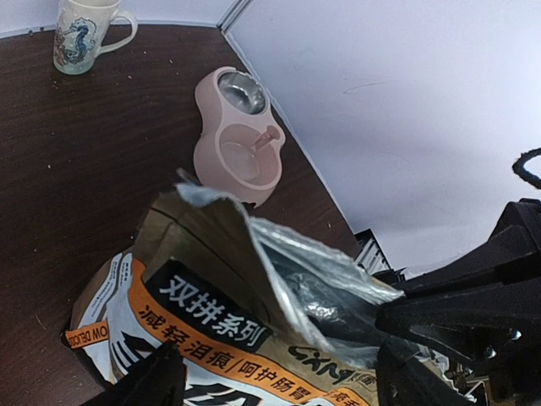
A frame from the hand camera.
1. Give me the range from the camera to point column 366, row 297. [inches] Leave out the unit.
4.1
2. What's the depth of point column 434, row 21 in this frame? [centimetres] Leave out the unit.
42.8
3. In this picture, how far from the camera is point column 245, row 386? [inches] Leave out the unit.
4.8
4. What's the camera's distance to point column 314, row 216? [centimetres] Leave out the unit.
60.2
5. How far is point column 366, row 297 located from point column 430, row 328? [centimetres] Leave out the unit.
4.1
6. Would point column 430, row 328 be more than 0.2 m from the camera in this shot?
no
